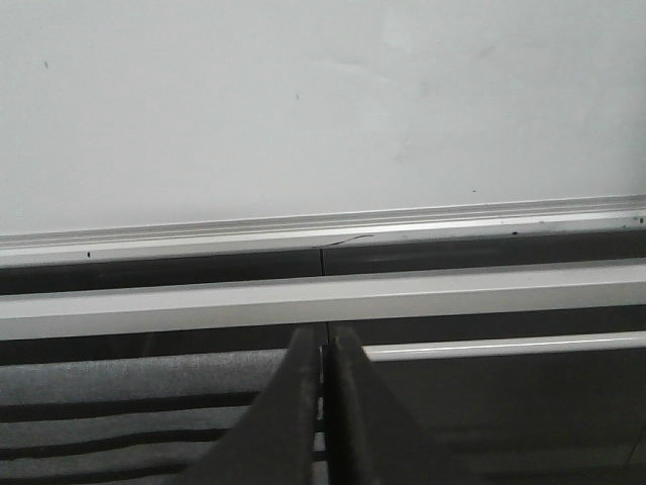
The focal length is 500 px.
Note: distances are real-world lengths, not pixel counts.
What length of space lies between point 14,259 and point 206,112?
0.136 meters

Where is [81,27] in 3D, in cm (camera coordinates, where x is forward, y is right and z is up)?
(20.0, -9.7, 7.7)

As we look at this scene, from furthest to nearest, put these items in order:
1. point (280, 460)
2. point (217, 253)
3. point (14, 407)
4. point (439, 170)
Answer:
point (14, 407) > point (217, 253) > point (439, 170) > point (280, 460)

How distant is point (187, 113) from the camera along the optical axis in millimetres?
222

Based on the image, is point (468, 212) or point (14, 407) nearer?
point (468, 212)

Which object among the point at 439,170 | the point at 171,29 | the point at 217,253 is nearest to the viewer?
the point at 171,29

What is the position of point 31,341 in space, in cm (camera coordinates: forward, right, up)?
(30.8, -17.9, -7.3)

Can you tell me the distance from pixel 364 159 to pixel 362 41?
0.054 meters

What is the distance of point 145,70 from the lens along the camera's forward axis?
0.211m

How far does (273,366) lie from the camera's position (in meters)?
0.324

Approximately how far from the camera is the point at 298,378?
88 millimetres

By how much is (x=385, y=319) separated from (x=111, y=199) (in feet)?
0.554

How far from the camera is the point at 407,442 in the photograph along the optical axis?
0.071 meters

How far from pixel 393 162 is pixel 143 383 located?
0.221m

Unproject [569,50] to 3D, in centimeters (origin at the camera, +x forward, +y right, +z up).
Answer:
(20.6, 10.1, 7.1)

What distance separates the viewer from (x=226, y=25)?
0.200m

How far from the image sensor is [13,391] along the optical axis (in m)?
0.329

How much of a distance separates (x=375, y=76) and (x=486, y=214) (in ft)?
0.308

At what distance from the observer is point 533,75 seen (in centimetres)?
21.3

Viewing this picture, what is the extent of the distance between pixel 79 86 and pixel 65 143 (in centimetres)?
3.0

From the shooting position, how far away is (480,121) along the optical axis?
0.738 ft

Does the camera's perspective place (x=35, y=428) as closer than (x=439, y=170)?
No

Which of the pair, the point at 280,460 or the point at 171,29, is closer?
the point at 280,460
